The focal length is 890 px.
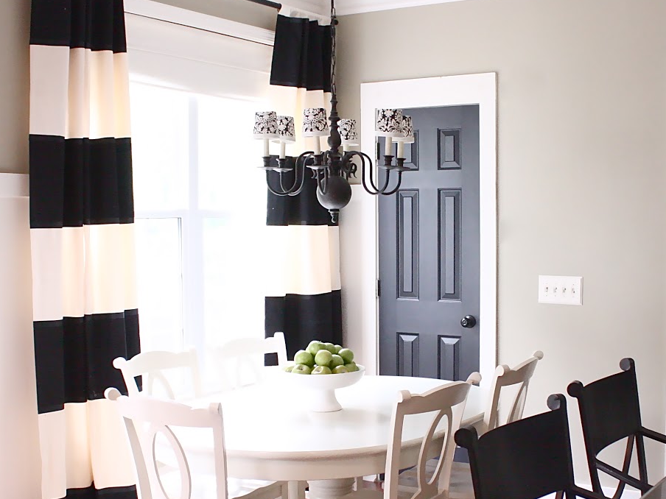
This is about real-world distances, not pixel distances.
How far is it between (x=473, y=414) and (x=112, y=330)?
1.49 meters

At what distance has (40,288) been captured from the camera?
11.1 ft

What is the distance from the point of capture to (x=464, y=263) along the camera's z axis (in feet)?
15.1

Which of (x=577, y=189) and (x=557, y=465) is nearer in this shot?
(x=557, y=465)

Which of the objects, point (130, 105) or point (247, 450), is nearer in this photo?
point (247, 450)

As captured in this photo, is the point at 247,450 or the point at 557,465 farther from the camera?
the point at 247,450

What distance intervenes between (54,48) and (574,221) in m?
2.47

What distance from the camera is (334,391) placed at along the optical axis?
10.5ft

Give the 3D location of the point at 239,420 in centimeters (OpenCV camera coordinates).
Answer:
(-32, 59, 301)

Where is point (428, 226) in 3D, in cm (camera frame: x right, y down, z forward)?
(51, -12, 471)

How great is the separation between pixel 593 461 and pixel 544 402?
2.19 metres

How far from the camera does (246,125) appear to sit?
15.2 ft

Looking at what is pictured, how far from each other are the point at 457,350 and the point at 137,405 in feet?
7.87

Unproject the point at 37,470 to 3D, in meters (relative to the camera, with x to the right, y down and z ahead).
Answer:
(-1.15, 0.87, 3.46)

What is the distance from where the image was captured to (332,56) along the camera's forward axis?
4.85 meters

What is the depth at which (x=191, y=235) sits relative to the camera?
14.2ft

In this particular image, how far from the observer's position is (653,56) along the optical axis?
413 cm

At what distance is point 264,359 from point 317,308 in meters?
0.40

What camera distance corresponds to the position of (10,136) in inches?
134

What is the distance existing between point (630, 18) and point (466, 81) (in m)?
0.84

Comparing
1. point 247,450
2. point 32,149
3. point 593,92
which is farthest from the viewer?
point 593,92

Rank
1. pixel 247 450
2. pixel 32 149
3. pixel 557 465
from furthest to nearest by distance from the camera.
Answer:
pixel 32 149, pixel 247 450, pixel 557 465

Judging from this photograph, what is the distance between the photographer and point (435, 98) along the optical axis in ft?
15.3
